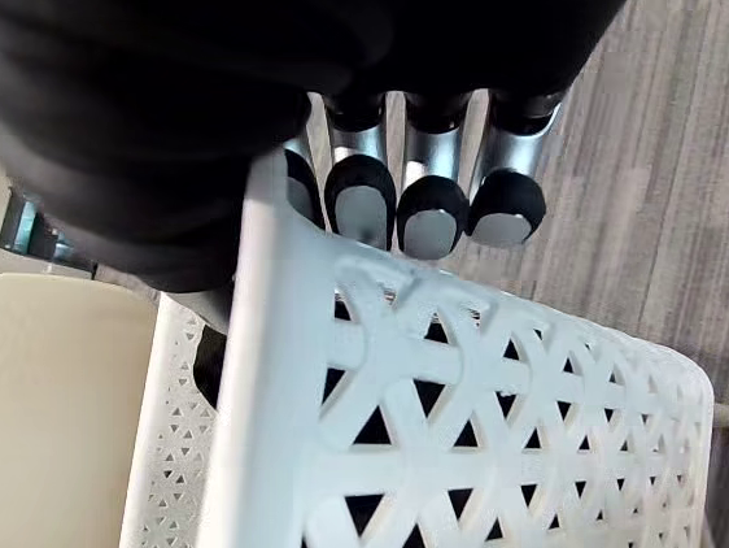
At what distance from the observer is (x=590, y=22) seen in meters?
0.06

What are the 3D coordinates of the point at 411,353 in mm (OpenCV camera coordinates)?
(9, 15, 73)

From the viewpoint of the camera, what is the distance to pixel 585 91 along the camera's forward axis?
78.9 centimetres

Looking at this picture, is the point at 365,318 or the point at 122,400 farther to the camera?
the point at 122,400

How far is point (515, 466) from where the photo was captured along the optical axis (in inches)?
3.52

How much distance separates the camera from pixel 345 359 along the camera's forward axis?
0.07 m

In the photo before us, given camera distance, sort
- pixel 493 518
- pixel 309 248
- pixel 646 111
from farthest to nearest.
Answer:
pixel 646 111, pixel 493 518, pixel 309 248

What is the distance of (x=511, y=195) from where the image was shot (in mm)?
105

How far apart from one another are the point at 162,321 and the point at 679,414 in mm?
245

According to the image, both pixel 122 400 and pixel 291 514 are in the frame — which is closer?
pixel 291 514

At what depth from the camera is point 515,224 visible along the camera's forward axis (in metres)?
0.11

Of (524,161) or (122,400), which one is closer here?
(524,161)

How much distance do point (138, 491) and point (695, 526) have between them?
0.888ft

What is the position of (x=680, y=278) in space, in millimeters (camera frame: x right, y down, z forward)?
(471, 7, 583)

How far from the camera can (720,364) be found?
51.5cm

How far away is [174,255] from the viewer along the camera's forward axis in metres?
0.07

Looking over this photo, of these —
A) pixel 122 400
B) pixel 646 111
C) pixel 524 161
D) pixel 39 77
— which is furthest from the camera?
pixel 646 111

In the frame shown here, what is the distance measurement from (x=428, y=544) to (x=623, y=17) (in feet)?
3.30

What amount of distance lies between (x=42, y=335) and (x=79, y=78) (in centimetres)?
41.1

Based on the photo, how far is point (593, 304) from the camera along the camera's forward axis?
664 mm

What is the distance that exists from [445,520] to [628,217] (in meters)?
0.74

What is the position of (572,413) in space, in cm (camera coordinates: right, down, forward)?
(5.7, 3.8, 10.5)

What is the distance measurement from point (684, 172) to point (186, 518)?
2.577 feet
